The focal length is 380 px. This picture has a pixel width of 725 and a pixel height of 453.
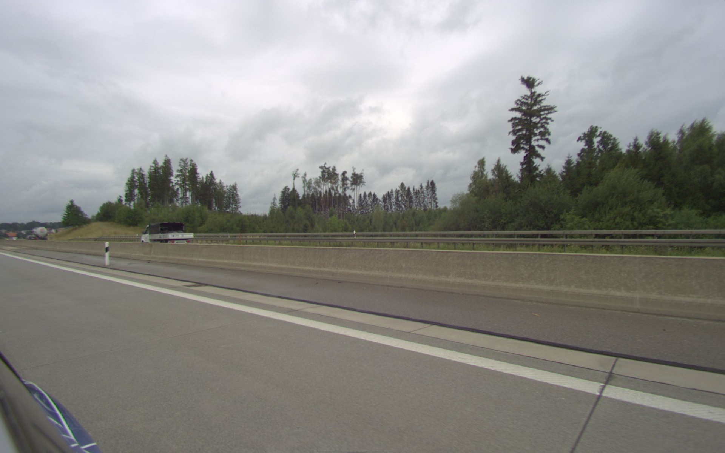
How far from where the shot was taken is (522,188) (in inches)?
2084

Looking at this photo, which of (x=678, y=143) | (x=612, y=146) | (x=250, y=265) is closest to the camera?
(x=250, y=265)

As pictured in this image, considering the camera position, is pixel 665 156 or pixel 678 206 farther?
pixel 665 156

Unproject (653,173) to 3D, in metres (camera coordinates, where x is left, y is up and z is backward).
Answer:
(-31.76, 5.46, -40.42)

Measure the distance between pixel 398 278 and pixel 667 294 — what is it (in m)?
5.00

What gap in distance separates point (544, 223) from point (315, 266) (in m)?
37.4

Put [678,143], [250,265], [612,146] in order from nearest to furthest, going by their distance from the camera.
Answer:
1. [250,265]
2. [678,143]
3. [612,146]

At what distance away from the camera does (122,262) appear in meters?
19.1

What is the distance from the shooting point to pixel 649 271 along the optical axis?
6002 millimetres

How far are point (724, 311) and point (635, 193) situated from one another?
37008 mm

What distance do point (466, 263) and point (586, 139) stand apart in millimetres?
74031

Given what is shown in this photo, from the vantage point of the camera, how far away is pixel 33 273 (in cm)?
1509

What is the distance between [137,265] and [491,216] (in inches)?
1562

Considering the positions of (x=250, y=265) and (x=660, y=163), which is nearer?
(x=250, y=265)

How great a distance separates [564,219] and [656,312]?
3967 cm

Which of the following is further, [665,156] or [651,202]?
[665,156]

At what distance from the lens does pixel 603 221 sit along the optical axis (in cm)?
3681

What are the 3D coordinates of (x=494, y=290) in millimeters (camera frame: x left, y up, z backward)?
(-2737, -1254, -7478)

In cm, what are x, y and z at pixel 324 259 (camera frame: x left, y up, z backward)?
(92, -97, -1085)

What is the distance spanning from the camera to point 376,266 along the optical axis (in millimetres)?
9602

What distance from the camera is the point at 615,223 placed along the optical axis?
35087 millimetres

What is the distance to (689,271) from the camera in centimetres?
570

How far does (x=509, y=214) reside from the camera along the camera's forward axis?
45303mm
